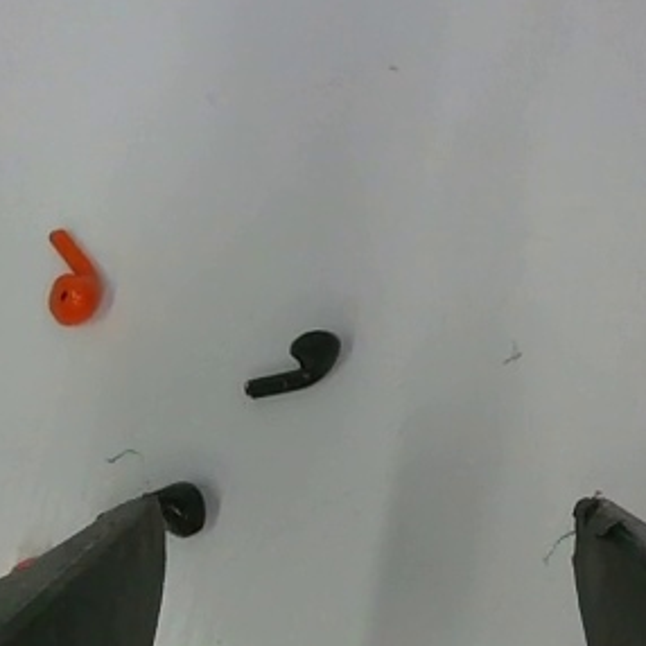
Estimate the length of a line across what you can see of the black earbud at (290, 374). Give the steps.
True size ~ 2.8 cm
Edges: (267, 396), (334, 335)
Size in pixels = sqrt((334 - 267)**2 + (396 - 335)**2) = 91 px
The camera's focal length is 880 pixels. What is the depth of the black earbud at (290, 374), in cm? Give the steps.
Depth = focal length * true size / size in pixels = 880 * 2.8 / 91 = 27.1 cm
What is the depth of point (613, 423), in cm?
27.4
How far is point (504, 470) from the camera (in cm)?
27.0
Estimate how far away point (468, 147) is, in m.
0.292
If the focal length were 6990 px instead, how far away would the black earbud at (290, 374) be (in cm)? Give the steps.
Depth = focal length * true size / size in pixels = 6990 * 2.8 / 91 = 215.1 cm
